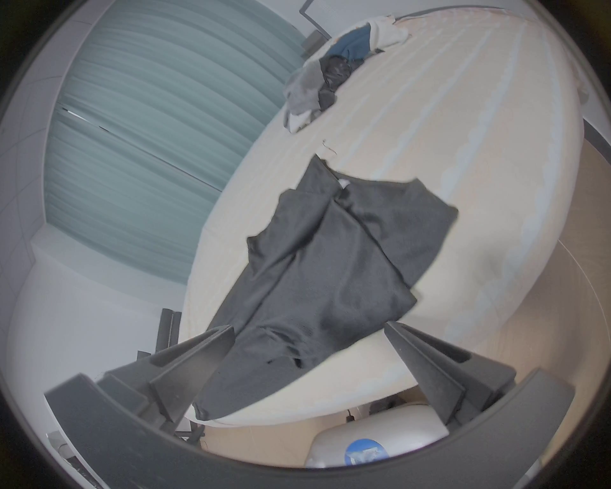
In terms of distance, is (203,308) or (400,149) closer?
(400,149)

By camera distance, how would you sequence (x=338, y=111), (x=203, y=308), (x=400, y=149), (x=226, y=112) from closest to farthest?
(x=400, y=149), (x=338, y=111), (x=203, y=308), (x=226, y=112)

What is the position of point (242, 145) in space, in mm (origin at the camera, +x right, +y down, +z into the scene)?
(-586, -929, 1337)

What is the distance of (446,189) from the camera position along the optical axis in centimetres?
10.8

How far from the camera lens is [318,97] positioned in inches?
12.72

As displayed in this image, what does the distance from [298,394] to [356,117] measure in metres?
0.413

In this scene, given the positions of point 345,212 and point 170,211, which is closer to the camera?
point 345,212

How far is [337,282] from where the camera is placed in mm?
143

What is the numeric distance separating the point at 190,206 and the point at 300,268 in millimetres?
1869

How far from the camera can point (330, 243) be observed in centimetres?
16.5

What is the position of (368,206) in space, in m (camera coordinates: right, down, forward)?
(0.062, -0.038, 0.154)

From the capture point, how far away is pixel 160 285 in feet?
6.039

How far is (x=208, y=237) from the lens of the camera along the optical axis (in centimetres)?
89.9

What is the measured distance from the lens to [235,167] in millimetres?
1445

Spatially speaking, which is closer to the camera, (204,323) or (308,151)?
(308,151)

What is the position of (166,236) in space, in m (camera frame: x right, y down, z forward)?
(-1.669, -0.097, 1.626)

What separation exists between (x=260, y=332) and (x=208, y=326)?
27.1 centimetres

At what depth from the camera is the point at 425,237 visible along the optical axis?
10.5cm

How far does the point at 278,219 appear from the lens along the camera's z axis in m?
0.276

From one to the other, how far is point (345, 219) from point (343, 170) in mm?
98

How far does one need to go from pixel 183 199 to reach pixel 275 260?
1813 mm

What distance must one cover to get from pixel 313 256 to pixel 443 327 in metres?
0.134

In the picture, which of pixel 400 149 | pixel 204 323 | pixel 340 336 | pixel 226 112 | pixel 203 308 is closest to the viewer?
pixel 340 336
